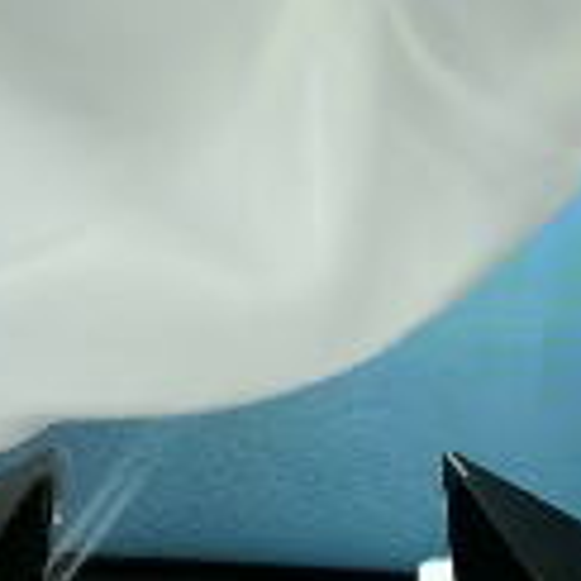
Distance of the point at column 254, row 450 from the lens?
9.3 inches

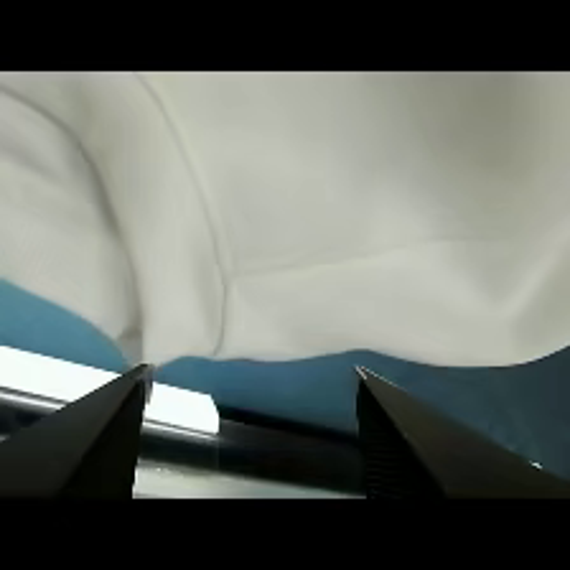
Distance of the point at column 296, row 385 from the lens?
8.7 inches

